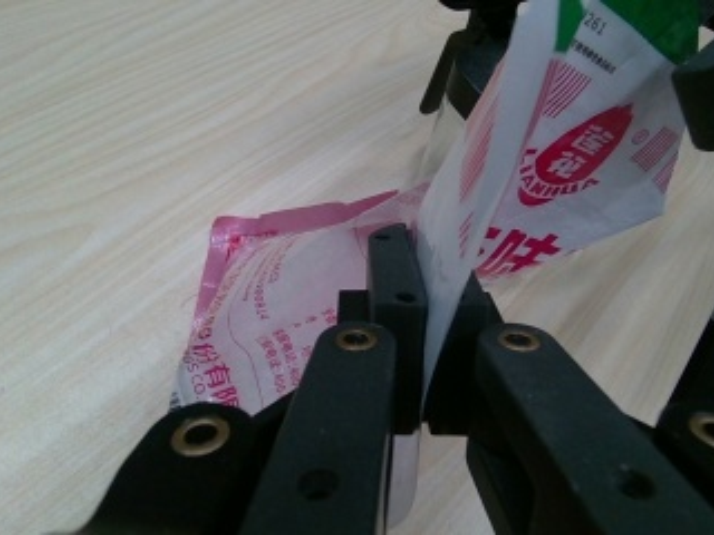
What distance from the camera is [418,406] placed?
83 millimetres

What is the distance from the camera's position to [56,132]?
24.9 cm

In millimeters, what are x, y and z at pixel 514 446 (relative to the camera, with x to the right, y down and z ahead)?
(20, 23, 60)

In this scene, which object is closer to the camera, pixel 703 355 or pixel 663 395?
pixel 663 395

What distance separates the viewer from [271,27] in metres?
0.326

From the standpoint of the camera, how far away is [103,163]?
242 mm

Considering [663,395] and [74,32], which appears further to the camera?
[74,32]

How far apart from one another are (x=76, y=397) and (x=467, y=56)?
7.81 inches

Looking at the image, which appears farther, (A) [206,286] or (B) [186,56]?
(B) [186,56]

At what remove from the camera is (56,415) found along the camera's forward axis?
0.177 metres

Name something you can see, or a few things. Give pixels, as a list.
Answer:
- packet [529, 188]

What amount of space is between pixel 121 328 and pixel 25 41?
200mm

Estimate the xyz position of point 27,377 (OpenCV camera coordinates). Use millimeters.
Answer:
(-121, 41, 182)

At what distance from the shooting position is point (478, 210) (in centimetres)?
7.7

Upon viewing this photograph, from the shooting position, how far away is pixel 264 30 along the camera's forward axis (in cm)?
32.3

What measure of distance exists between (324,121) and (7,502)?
0.223 m

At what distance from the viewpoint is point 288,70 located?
30.3 centimetres

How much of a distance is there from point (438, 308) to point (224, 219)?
0.166m
